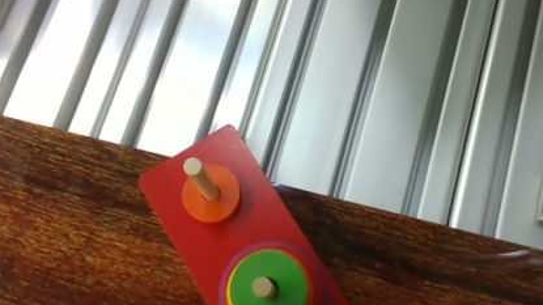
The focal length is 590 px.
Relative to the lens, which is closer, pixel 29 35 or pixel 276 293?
pixel 276 293

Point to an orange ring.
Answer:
(211,197)

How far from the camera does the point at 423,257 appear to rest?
0.997ft

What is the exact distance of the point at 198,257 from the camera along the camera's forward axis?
298mm

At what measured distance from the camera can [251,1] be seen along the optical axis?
35.6 centimetres

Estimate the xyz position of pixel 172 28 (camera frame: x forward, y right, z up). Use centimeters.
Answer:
(35.3, -5.9, 7.4)

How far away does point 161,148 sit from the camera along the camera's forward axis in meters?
0.332

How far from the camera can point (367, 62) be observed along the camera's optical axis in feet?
1.110

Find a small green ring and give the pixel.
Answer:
(264, 287)

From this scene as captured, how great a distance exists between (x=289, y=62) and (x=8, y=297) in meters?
0.197

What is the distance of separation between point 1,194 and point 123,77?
9.2cm

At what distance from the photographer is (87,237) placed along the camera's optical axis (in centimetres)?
31.7

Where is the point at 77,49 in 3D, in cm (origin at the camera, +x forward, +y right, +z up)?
(35.2, -11.3, 6.1)

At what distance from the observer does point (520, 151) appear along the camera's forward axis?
31.9 centimetres

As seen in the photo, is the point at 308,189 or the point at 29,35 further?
the point at 29,35

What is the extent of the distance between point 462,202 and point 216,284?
0.136m

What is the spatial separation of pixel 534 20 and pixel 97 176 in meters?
0.263

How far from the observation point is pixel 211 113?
1.105 ft

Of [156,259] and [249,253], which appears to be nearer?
[249,253]
